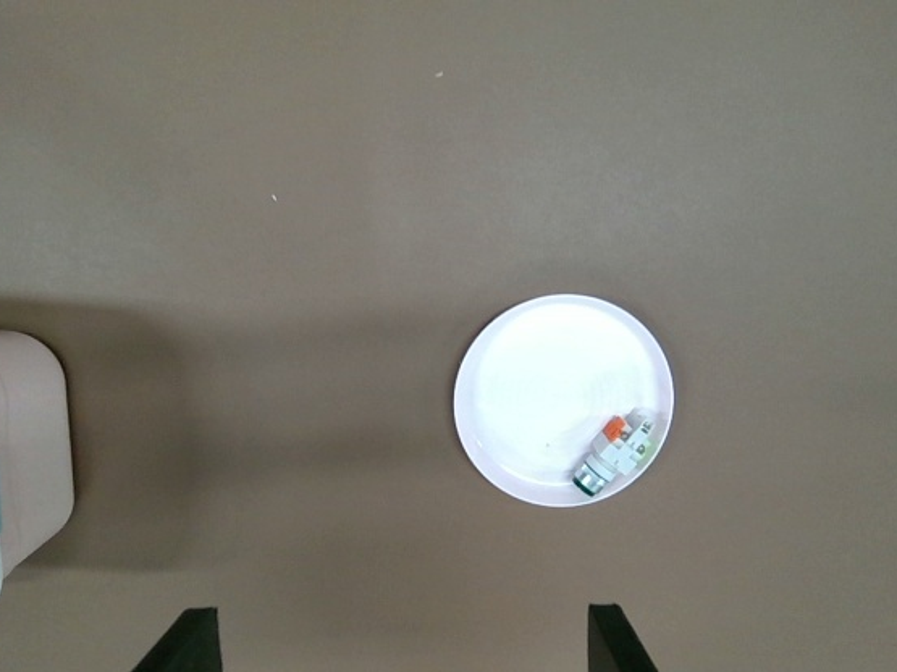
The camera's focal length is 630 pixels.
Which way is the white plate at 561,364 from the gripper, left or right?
right
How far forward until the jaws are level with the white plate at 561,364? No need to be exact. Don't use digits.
thirty-eight centimetres
